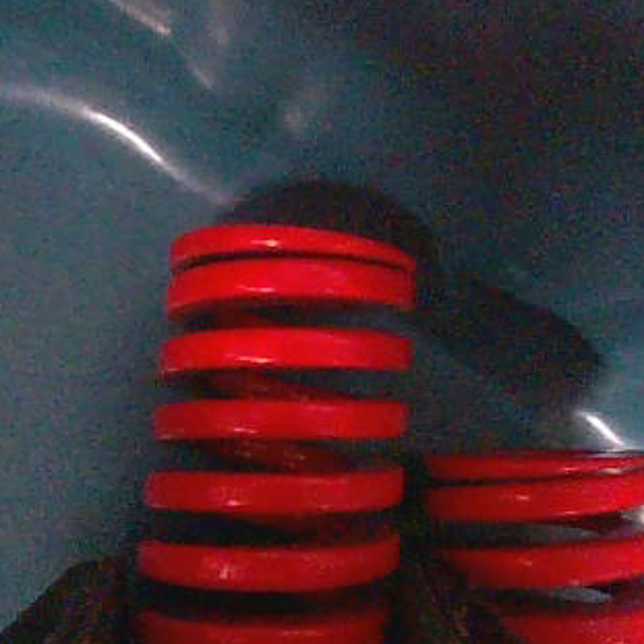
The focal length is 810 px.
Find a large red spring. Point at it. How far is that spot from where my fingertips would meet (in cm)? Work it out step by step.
Where the fingertips would meet: at (254, 598), depth: about 9.5 cm
Large red spring: at (268, 558), depth: about 8.3 cm
Ahead = object depth - fingertip depth = 8.3 - 9.5 = -1.2 cm
Right of the fingertips: about 0.1 cm
Down from the fingertips: about -0.9 cm
Total distance = sqrt(ahead^2 + right^2 + down^2) = sqrt((-1.2)^2 + 0.1^2 + (-0.9)^2) = 1.5 cm
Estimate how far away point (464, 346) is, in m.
0.113
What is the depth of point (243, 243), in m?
0.089
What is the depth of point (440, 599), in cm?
7.8
